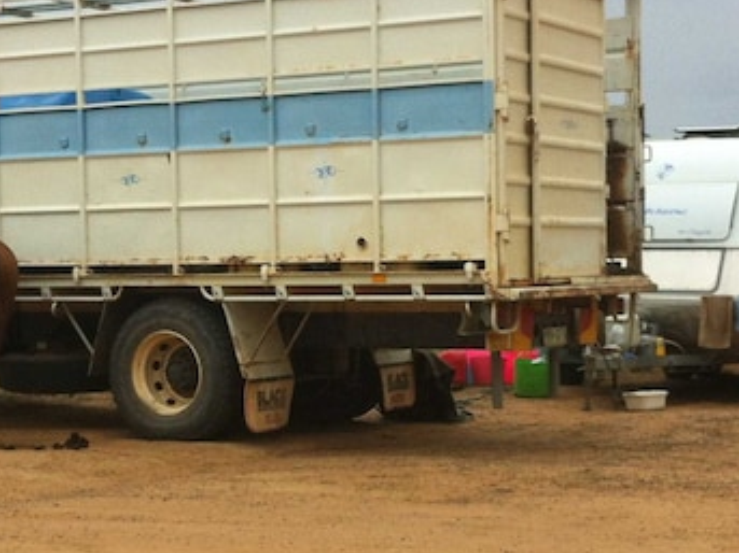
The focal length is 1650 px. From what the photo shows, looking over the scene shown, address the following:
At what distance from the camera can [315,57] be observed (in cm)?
1170

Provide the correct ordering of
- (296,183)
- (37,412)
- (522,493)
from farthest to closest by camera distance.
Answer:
(37,412), (296,183), (522,493)

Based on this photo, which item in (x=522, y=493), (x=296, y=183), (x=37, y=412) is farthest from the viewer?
(x=37, y=412)

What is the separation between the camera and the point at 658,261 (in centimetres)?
1597

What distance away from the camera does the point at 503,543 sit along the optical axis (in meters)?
8.19

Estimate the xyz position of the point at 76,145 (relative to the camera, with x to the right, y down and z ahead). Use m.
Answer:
(-2.27, -1.02, 12.76)

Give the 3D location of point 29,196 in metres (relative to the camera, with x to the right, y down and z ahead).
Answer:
(-2.69, -0.63, 13.02)

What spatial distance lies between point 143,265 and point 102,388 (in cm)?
130

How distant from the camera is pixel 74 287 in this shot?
42.1 ft

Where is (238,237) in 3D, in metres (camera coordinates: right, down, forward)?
(-0.96, -0.28, 12.05)

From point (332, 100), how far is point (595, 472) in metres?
3.15

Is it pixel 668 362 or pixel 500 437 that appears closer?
pixel 500 437

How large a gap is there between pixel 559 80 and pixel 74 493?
4.58 metres

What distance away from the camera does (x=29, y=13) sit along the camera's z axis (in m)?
13.0

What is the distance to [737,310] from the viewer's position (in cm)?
1525

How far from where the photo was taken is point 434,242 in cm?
1126

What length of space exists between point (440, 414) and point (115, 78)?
4015mm

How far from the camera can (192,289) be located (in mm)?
12347

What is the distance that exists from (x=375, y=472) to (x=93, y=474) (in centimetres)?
185

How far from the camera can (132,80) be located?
1245 centimetres

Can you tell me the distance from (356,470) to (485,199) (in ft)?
6.59

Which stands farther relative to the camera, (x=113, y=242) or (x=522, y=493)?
(x=113, y=242)
